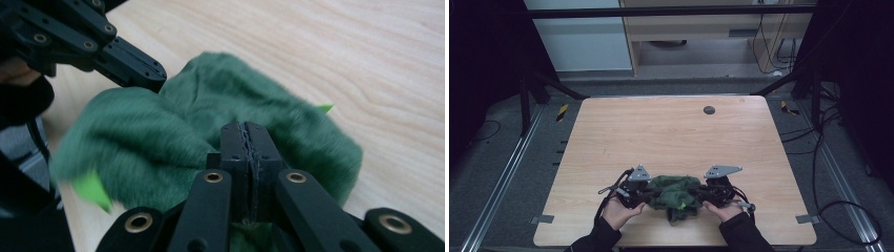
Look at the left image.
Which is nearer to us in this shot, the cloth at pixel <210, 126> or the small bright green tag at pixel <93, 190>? small bright green tag
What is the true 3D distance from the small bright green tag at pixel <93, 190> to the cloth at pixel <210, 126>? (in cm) 6.8
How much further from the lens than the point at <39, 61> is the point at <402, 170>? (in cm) 2.0
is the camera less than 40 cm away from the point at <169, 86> Yep.
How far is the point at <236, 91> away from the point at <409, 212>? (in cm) 12.8
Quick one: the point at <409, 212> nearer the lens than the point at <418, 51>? Yep.
